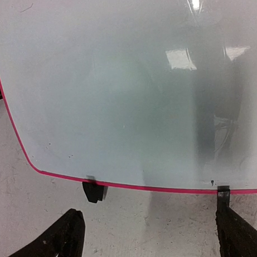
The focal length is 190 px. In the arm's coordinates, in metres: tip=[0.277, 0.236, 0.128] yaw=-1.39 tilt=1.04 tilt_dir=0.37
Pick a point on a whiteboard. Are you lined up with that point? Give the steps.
Whiteboard: pixel (113, 90)
Going straight down, the gripper lands at: (185, 224)
Gap right in the image ≈ -0.037 m
Gap up in the image ≈ 0.108 m
Image right, in the arm's axes = (cos(yaw), sin(yaw)) = (cos(-1.39), sin(-1.39)) = (0.180, -0.984)
Image up, in the arm's axes = (-sin(yaw), cos(yaw)) = (0.984, 0.180)
Move = gap right × image right + gap up × image up = -0.037 × (0.180, -0.984) + 0.108 × (0.984, 0.180) = (0.100, 0.056) m
New position = tip + move = (0.277, 0.236) + (0.100, 0.056) = (0.377, 0.292) m
Distance to move = √(0.100² + 0.056²) = 0.115 m
Lined up (within 0.02 m)? 0.115 ≥ 0.02, so no
